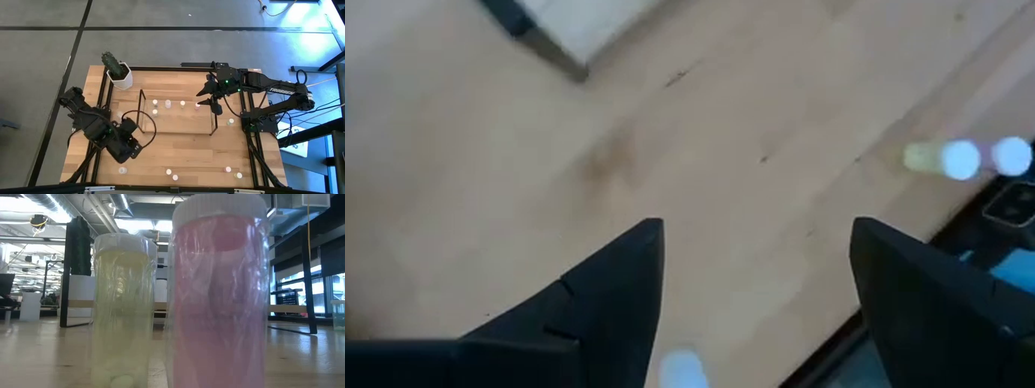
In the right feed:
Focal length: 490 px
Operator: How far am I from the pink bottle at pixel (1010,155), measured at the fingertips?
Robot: 12.1 inches.
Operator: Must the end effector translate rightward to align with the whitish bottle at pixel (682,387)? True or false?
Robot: False.
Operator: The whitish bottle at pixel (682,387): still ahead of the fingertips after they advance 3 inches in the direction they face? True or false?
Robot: True.
